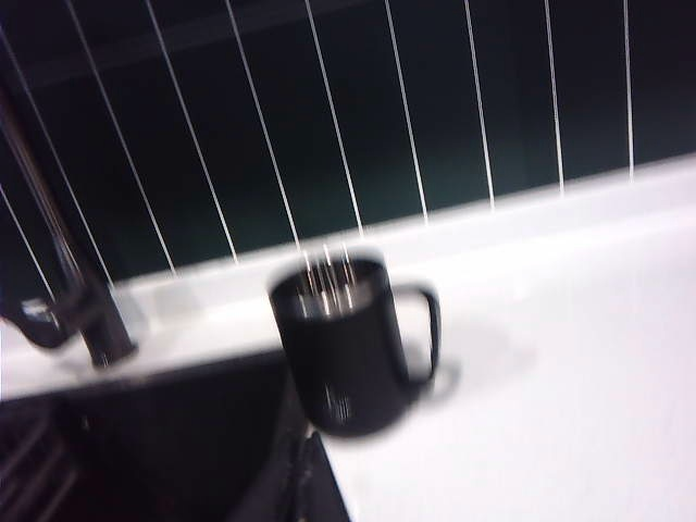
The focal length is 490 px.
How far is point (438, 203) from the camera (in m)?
0.569
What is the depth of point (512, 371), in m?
0.376
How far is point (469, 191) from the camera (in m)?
0.564
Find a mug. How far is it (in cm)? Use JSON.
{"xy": [334, 312], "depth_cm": 31.2}
